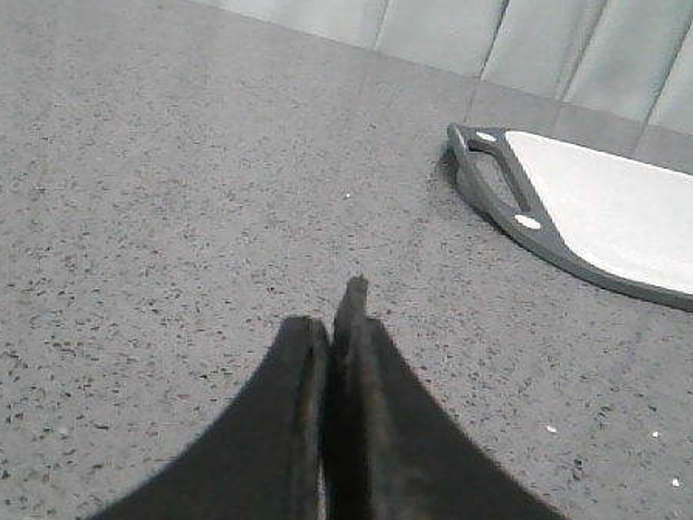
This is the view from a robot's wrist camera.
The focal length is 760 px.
**Question:** Which is closest to the camera between point (x=402, y=344) and point (x=523, y=95)?
**Answer:** Point (x=402, y=344)

**Question:** Point (x=655, y=316) or point (x=116, y=274), farther from camera?
**Answer:** Point (x=655, y=316)

**Question:** I want to know how far point (x=523, y=95) is from point (x=67, y=461).
**Answer:** Roughly 25.4 in

